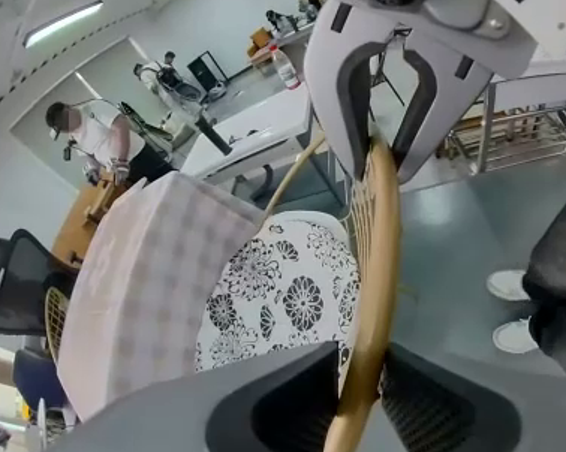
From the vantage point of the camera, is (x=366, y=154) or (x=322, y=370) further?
(x=366, y=154)

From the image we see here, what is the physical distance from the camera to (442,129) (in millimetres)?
102

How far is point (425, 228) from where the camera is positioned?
0.791 meters

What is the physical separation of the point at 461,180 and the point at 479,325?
64.5cm

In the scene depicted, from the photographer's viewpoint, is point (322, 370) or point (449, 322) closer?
point (322, 370)

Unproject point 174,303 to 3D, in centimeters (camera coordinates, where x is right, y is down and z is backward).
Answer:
(-24.4, 16.3, -49.7)

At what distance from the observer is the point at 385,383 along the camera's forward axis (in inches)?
3.34

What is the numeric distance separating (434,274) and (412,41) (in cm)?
82.4

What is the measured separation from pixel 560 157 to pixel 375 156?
129.5 centimetres

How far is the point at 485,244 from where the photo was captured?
0.610 m

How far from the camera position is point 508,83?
0.414 metres

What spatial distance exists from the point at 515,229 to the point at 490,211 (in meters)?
0.129

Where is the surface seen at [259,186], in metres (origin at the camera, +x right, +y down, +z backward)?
(-0.132, -0.219, -1.298)

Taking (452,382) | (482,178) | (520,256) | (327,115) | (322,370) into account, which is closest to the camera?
(452,382)

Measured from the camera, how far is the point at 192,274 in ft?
1.794

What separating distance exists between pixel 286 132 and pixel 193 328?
0.669 m

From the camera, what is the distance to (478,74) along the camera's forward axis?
0.237 ft

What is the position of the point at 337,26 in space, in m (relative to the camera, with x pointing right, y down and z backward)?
(0.020, -0.103, -0.093)

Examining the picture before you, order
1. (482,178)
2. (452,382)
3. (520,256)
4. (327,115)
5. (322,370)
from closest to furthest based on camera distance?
(452,382)
(322,370)
(327,115)
(520,256)
(482,178)

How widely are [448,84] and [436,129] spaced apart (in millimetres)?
27

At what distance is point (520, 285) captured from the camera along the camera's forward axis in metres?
0.439

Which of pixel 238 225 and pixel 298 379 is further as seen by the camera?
pixel 238 225

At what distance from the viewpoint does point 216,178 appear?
1028mm
